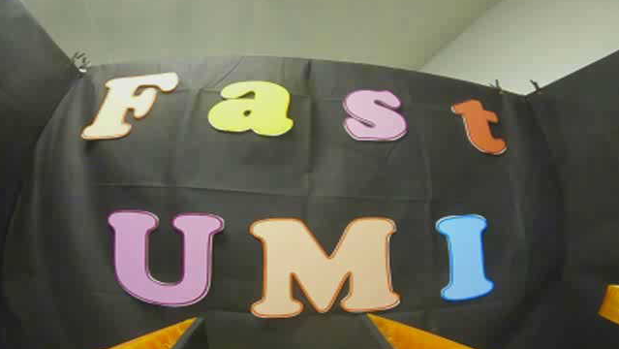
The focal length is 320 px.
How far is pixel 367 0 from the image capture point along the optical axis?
1830 millimetres

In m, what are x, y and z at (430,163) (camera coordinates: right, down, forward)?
(0.340, -0.040, 0.812)

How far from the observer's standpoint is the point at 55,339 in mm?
566

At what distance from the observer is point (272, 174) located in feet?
2.54

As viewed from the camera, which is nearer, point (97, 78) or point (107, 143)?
point (107, 143)

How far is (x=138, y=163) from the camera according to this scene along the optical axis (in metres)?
0.76

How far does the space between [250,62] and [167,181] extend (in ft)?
1.88

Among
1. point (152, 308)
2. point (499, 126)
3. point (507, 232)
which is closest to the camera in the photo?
point (152, 308)

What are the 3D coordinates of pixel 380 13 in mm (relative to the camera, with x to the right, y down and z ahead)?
(545, -1367, 1946)

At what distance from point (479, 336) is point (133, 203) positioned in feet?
3.28

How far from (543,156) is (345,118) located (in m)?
0.75

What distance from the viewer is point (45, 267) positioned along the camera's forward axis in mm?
609

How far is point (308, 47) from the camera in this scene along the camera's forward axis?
222.9cm

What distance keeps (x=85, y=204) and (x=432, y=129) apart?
104.2cm

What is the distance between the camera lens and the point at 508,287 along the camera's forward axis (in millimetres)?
662

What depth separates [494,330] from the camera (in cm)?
61.1

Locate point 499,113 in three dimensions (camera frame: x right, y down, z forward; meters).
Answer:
(0.685, -0.260, 0.933)

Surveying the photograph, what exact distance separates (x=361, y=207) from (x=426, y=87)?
1.836 feet

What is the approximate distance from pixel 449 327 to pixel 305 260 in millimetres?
420

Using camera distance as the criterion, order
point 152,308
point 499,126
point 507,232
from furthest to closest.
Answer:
point 499,126 > point 507,232 > point 152,308

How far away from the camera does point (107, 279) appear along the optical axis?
2.052 feet

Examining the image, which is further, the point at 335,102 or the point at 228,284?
the point at 335,102

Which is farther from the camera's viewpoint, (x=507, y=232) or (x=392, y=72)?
(x=392, y=72)
